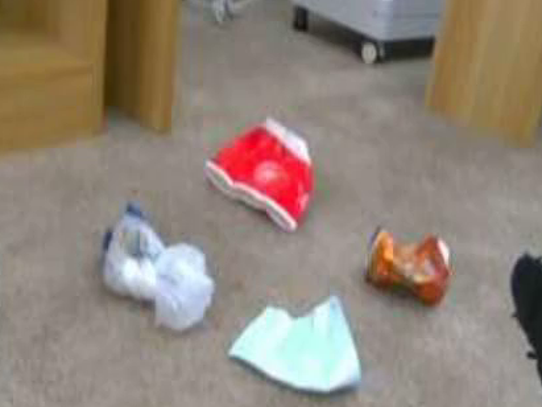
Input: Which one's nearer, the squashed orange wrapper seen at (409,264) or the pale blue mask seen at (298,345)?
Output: The pale blue mask is the nearer one.
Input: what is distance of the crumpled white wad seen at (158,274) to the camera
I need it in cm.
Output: The depth is 64.7 cm.
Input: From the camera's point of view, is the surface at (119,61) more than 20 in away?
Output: yes
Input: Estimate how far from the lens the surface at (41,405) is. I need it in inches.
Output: Close to 20.8 in.
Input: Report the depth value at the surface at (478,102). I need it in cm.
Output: Looks like 138.3 cm.
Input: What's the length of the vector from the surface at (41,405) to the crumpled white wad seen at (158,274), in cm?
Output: Around 16.4 cm, point to point.
